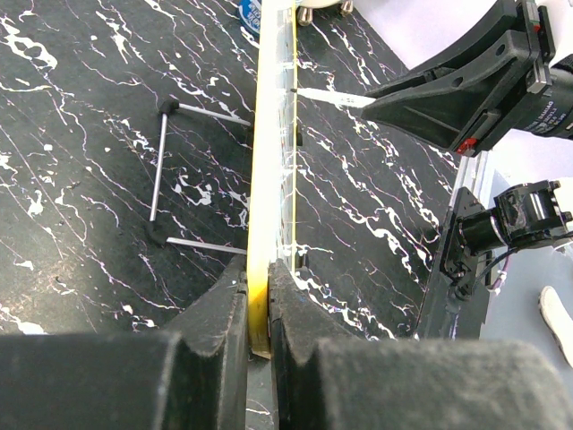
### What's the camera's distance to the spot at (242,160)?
Maybe 43.4 centimeters.

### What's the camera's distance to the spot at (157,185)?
Maybe 36.1 centimeters.

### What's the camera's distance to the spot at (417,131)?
Maybe 32.8 centimeters.

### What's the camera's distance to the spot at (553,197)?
Maybe 53.0 centimeters.

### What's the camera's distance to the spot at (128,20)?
Maybe 40.8 centimeters.

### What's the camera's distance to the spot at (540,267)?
Maybe 78.5 centimeters.

